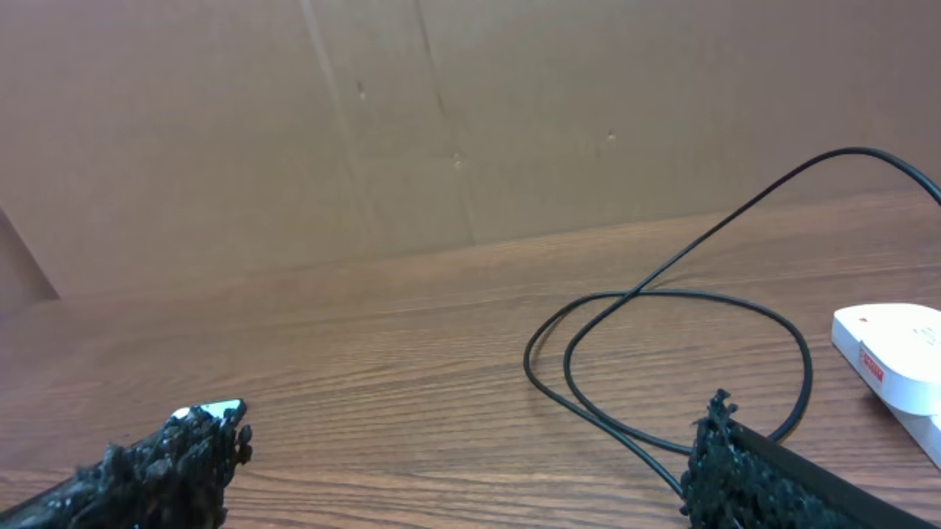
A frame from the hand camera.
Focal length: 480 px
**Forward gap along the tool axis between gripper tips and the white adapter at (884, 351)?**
14.8 centimeters forward.

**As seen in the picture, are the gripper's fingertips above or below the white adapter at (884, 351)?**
The gripper's fingertips appear below the white adapter at (884, 351) in the picture.

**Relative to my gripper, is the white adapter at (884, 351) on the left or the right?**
I'd say right.

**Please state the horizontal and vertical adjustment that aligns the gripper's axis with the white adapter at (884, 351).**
The gripper should go 23.1 centimeters right and 8.3 centimeters down.

